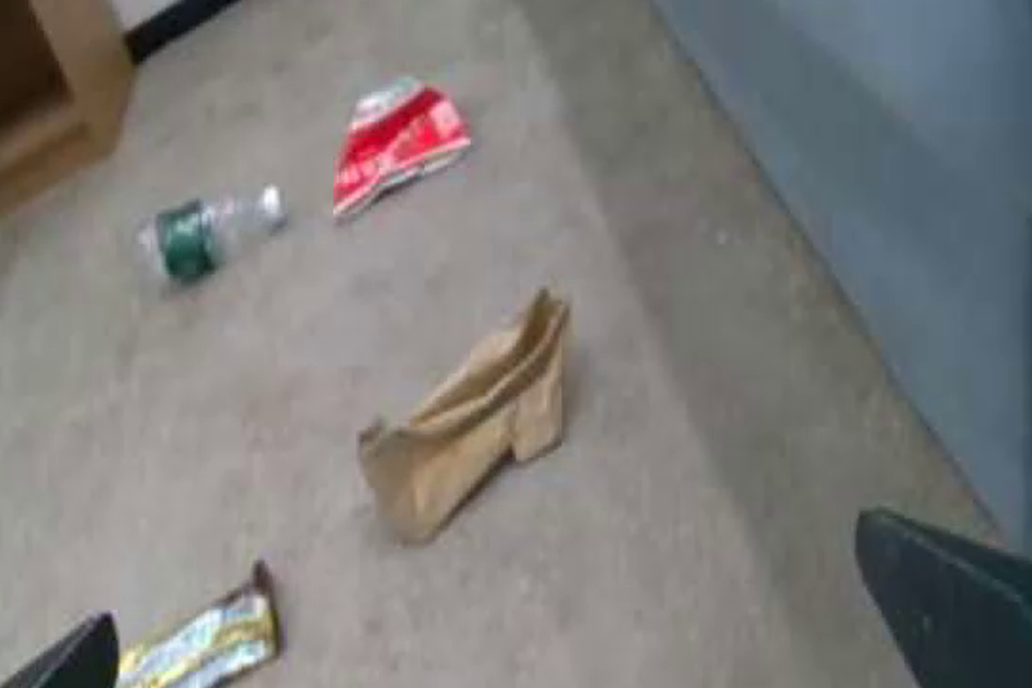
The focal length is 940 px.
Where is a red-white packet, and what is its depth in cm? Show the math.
Location: (408, 130)
Edges: (338, 168), (454, 105)
Size in the image = √((454 - 338)² + (168 - 105)²) = 132 px
True size ≈ 14.1 cm
Depth = focal length × true size / size in the image = 940 × 14.1 / 132 = 100.4 cm
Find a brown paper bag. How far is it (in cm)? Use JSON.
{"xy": [497, 410], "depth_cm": 69.1}
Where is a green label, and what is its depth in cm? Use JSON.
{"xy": [187, 248], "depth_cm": 107.7}
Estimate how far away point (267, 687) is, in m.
0.661
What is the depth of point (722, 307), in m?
0.709
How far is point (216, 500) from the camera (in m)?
0.826
